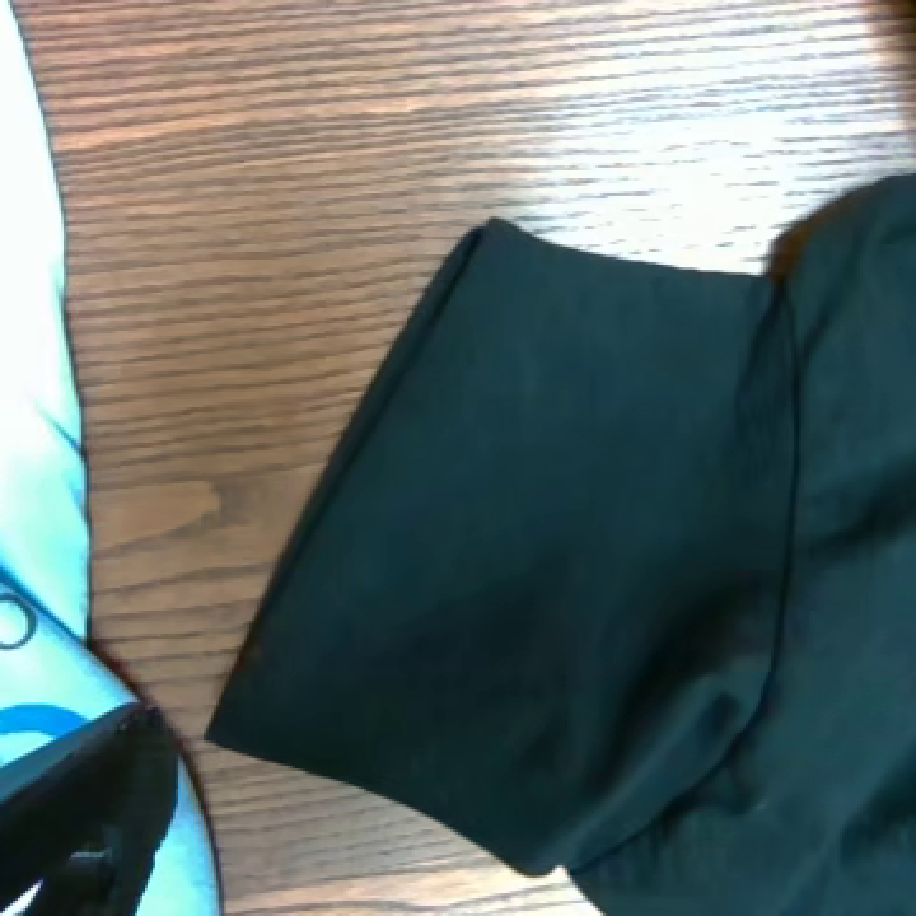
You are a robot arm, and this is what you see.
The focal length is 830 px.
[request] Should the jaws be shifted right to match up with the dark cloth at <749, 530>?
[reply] Yes
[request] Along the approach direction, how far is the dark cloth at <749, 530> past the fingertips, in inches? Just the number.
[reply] 4.8
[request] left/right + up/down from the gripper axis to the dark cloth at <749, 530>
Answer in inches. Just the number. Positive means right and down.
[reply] (1.9, 1.7)
